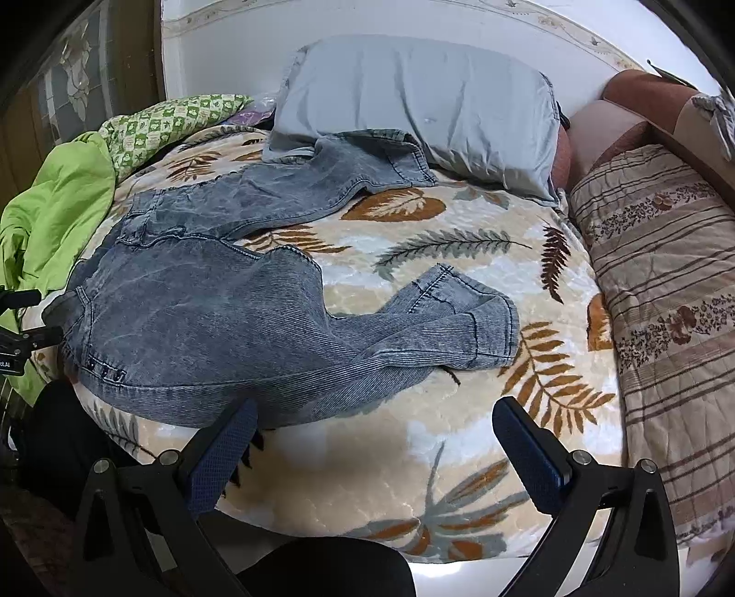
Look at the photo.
**dist the pants seen at (198, 321) to the leaf-print blanket seen at (459, 441)? Use a full sentence.**
Measured in 3D, the distance from the pants seen at (198, 321) to the leaf-print blanket seen at (459, 441) is 248 mm.

**is the surface at (297, 301) closer than 500 mm to the camera
Yes or no?**
yes

**Who's farther from the camera here, the leaf-print blanket seen at (459, 441) or the surface at (517, 276)? Use a full sentence.**
Of the leaf-print blanket seen at (459, 441) and the surface at (517, 276), the one with the larger depth is the surface at (517, 276).

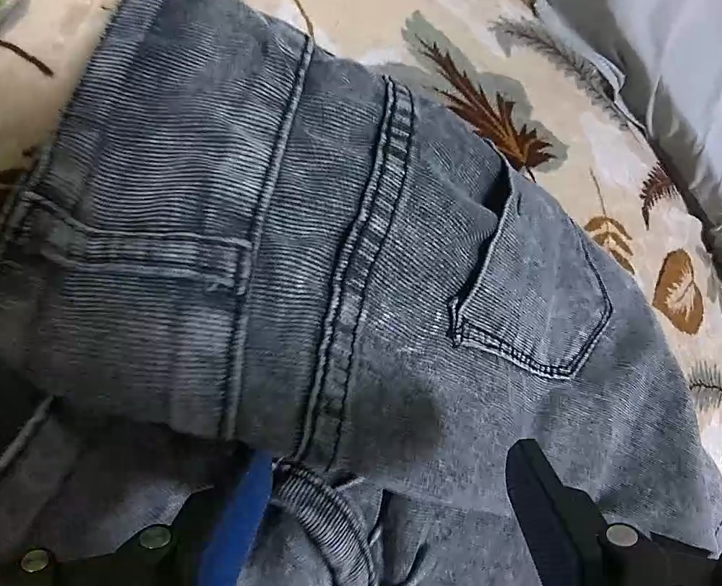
**dist the grey pillow seen at (700, 76) to the leaf-print blanket seen at (469, 26)? Use a full sentence.**
Measured in 3D, the distance from the grey pillow seen at (700, 76) to the leaf-print blanket seen at (469, 26) is 300 mm.

**is the leaf-print blanket seen at (469, 26) closer than 600 mm to the camera
Yes or no?**
yes

**Who's farther from the camera here, the grey pillow seen at (700, 76) or the surface at (266, 538)? Use a full sentence.**
Of the grey pillow seen at (700, 76) and the surface at (266, 538), the one with the larger depth is the grey pillow seen at (700, 76).

